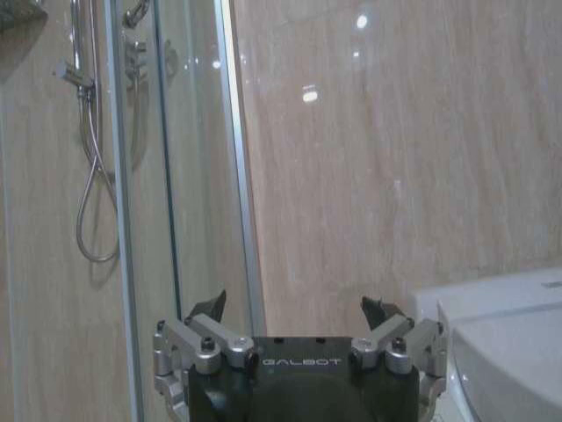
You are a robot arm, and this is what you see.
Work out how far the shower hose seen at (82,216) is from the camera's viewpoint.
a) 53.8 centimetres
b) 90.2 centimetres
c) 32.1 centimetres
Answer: b) 90.2 centimetres
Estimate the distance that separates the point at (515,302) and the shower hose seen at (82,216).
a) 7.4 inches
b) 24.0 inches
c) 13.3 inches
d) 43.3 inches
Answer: d) 43.3 inches
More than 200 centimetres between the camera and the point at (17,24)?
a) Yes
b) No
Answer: b) No
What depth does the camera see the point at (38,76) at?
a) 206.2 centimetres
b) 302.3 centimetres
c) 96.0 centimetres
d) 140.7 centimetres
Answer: c) 96.0 centimetres
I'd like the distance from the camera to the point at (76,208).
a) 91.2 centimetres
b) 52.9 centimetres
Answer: a) 91.2 centimetres
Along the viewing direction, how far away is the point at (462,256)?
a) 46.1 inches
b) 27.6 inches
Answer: b) 27.6 inches
